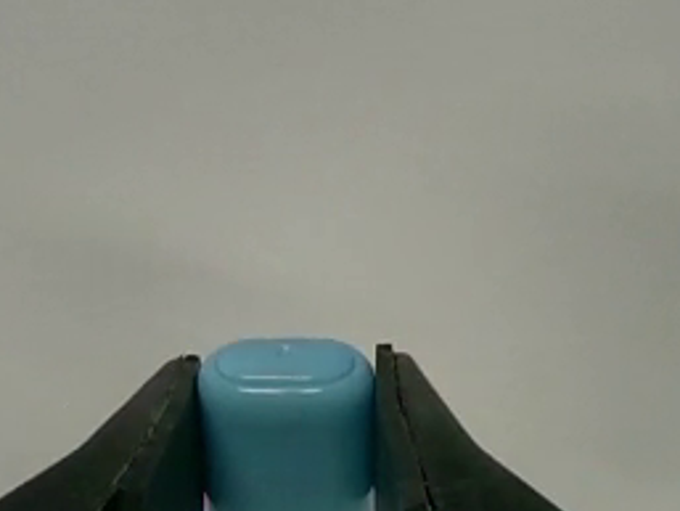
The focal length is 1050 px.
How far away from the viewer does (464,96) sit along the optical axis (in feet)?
1.27

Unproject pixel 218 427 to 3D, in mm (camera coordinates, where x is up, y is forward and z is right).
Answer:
(-23, 140, -16)

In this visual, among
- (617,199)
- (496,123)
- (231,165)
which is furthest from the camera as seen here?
(231,165)

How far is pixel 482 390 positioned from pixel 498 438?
0.056 feet

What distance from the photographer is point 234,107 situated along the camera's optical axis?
459 millimetres

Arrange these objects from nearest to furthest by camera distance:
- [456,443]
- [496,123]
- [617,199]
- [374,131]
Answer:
1. [456,443]
2. [617,199]
3. [496,123]
4. [374,131]

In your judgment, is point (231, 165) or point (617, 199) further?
point (231, 165)

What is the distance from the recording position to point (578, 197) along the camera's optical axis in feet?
1.13

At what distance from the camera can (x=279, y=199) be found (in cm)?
42.0

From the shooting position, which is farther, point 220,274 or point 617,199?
point 220,274

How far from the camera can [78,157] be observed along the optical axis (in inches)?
20.09

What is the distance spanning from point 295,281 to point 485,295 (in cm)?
8.2

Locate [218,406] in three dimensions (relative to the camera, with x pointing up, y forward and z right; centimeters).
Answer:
(-2.0, 13.8, -1.6)

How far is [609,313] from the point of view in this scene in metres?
0.32

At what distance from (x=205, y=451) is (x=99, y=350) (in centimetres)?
32.7

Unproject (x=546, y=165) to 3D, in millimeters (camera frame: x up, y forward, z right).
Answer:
(31, 356, 70)

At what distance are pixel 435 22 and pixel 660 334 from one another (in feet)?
0.53

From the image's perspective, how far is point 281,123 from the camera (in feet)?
1.43

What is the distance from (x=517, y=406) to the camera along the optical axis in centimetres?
32.8

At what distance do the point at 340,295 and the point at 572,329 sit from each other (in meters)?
0.09

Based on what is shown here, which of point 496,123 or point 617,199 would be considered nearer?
point 617,199

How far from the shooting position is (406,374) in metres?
0.14

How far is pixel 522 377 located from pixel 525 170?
0.07 m
